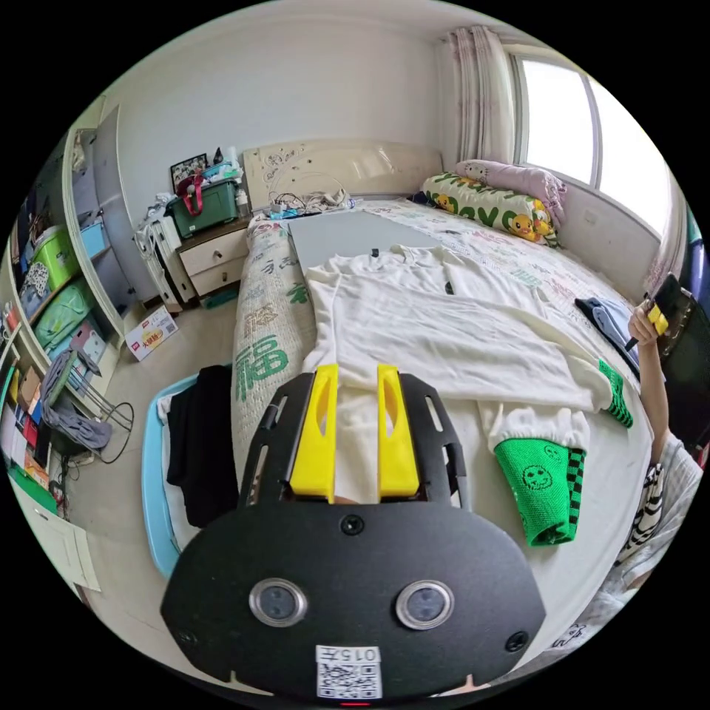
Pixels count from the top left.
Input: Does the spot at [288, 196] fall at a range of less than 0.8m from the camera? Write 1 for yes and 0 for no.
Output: 0
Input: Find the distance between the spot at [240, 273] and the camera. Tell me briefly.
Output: From the lens, the spot at [240, 273] is about 1.84m away.
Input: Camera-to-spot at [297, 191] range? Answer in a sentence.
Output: Looking through the camera, the spot at [297, 191] is about 1.96m away.
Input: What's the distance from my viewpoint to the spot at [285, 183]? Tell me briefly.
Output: The spot at [285, 183] appears at a camera distance of 1.84m.
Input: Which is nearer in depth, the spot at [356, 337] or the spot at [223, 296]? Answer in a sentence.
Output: Between the spot at [356, 337] and the spot at [223, 296], the one closer to the camera is the spot at [356, 337].
